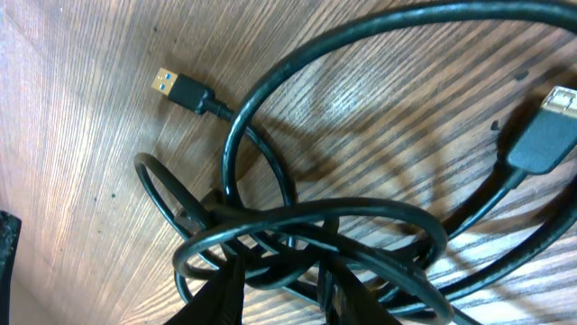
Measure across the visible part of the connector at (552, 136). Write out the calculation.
Real size ≈ 1.4 cm
Edge pixels: (531, 118), (570, 151)
Size in the image = √((570 − 531)² + (151 − 118)²) = 51 px
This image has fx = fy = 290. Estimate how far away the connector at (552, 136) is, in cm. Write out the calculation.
Distance = focal length × real size / size in the image = 290 × 1.4 / 51 = 8.0 cm
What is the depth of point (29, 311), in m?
0.57
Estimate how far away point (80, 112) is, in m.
0.21
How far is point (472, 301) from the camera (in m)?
0.13
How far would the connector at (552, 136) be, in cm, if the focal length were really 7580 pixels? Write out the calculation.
Distance = focal length × real size / size in the image = 7580 × 1.4 / 51 = 208.1 cm
